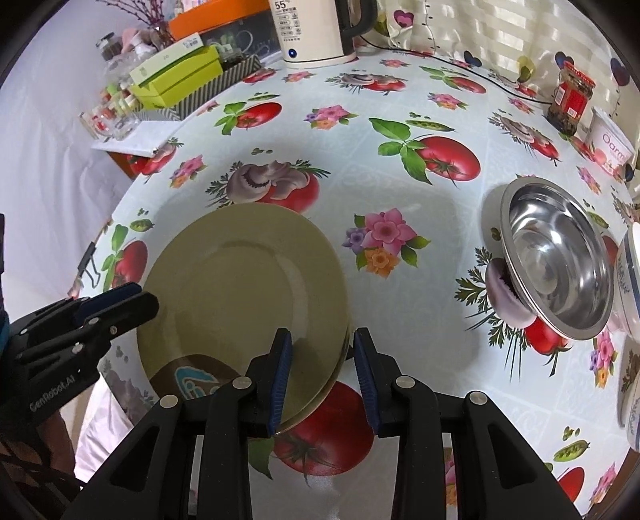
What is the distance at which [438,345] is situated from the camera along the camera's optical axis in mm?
136

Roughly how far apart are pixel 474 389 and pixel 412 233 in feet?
0.39

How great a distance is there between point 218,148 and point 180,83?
253 mm

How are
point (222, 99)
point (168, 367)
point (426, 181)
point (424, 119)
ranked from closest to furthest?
point (168, 367), point (426, 181), point (424, 119), point (222, 99)

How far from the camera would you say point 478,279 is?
0.483 ft

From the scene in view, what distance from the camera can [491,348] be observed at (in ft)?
0.42

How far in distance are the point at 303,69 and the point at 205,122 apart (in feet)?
0.67

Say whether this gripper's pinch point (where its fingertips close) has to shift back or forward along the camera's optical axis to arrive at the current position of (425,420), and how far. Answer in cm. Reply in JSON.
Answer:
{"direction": "back", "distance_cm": 7.3}

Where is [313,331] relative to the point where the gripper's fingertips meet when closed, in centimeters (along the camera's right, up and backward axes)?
(-0.4, 0.6, 0.7)

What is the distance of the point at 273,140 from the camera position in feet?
0.80

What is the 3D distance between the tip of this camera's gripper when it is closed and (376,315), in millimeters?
42

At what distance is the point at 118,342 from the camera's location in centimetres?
17.5

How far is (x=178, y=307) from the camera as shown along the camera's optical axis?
0.14 m

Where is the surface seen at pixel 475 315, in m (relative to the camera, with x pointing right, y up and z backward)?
(0.104, -0.029, -0.138)

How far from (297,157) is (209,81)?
1.062 ft

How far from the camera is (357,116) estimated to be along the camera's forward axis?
0.24 m

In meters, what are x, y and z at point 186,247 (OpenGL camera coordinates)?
(-0.090, 0.017, -0.149)

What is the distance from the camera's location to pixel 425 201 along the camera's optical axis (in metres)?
0.18

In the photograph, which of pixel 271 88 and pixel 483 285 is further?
pixel 271 88

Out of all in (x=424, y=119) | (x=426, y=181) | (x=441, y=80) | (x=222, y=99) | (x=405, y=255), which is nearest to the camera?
(x=405, y=255)

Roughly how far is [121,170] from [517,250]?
48.32 inches

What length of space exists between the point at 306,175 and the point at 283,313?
0.444 feet

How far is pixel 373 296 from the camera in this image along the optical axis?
0.514 feet

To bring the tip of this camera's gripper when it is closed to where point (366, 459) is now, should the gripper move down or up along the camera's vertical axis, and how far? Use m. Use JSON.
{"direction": "down", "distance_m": 0.077}

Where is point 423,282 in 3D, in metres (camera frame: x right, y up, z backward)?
(0.070, -0.007, -0.154)

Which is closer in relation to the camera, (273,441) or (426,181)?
(273,441)

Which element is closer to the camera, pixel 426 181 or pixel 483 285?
pixel 483 285
